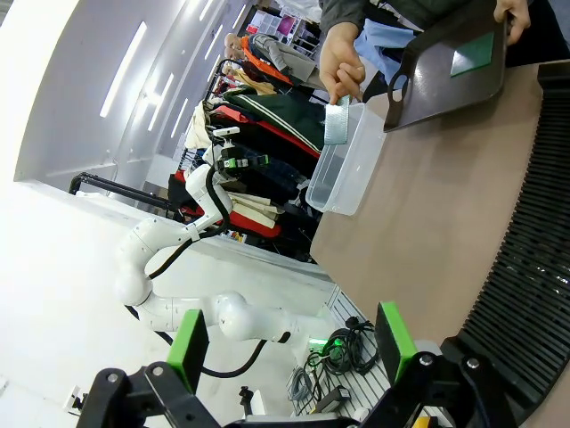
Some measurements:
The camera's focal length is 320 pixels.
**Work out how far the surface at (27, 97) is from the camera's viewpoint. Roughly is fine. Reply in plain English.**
The distance from the camera to the surface at (27, 97) is 1.5 meters.

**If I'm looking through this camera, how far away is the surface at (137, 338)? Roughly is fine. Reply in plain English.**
The camera is separated from the surface at (137, 338) by 2.0 meters.

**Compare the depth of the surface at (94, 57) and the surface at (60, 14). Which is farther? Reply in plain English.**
Of the surface at (94, 57) and the surface at (60, 14), the more distant from the viewpoint is the surface at (94, 57).

